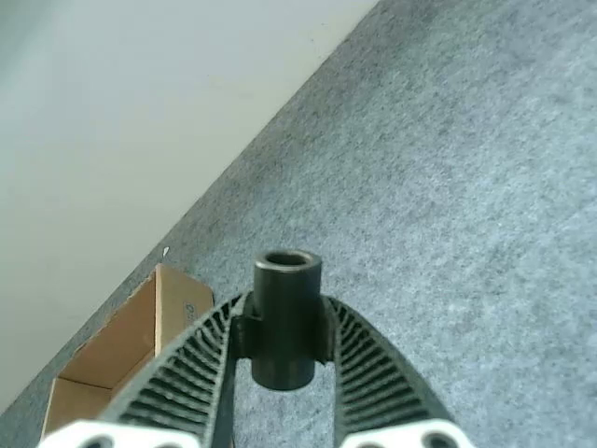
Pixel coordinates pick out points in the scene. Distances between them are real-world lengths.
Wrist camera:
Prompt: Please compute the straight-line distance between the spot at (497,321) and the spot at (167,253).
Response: Looks like 35.7 cm.

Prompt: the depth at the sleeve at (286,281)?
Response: 10.8 cm from the camera.

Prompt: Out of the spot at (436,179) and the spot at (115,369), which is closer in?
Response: Should be the spot at (436,179).

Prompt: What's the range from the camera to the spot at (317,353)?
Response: I'd estimate 11.7 cm.

